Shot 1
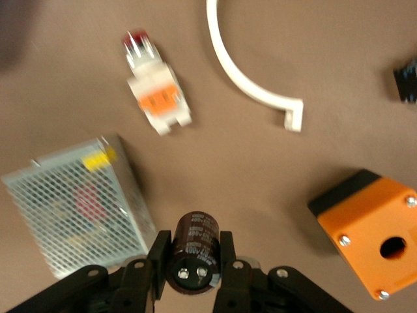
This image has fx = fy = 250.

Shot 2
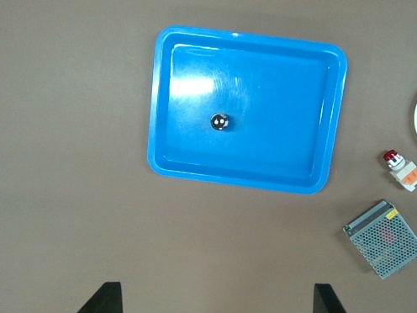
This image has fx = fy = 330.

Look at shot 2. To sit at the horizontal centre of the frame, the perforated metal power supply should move left.
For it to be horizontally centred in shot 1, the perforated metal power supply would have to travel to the right.
